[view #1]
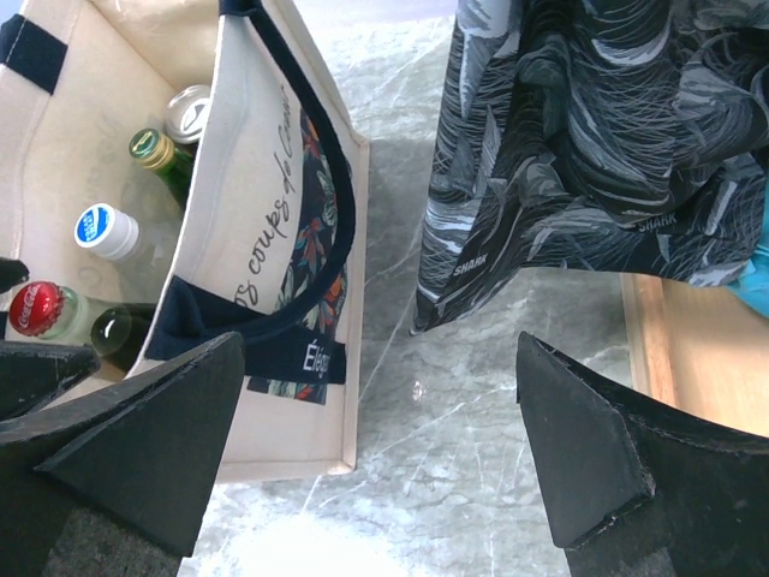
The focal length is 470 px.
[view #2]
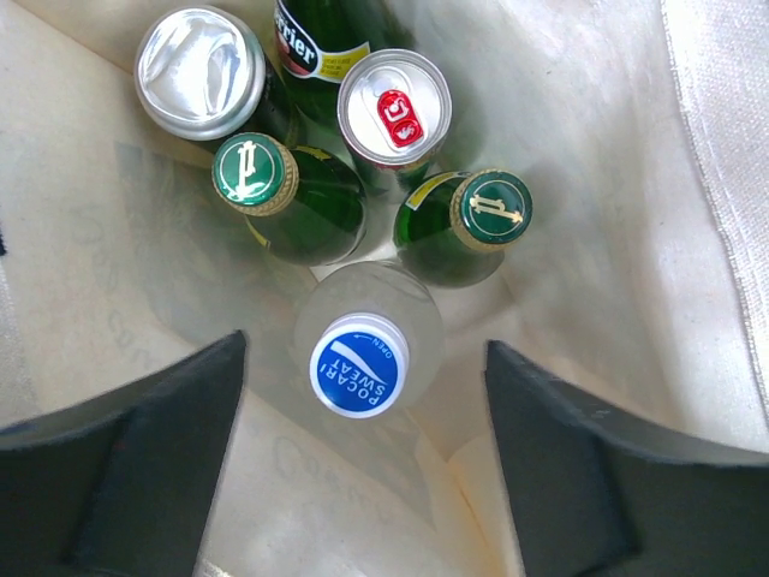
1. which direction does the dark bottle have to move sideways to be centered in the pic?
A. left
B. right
B. right
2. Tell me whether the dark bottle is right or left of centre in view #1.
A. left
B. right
A. left
